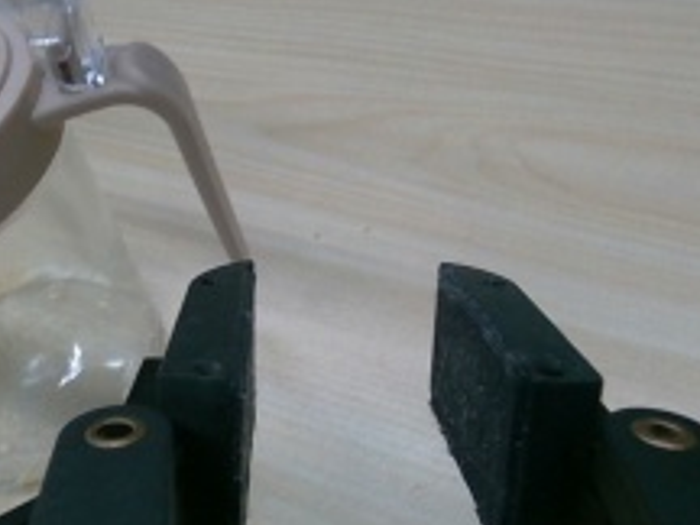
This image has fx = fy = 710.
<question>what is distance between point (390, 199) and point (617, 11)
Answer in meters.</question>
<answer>0.138 meters</answer>
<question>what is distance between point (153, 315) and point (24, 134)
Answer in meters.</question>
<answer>0.085 meters</answer>
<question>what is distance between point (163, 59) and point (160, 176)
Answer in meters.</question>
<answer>0.112 meters</answer>
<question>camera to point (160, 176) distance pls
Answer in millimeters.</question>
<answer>253 millimeters</answer>
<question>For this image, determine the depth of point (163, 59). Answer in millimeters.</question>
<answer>146 millimeters</answer>
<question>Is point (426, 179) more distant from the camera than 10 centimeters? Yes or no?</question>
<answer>Yes</answer>
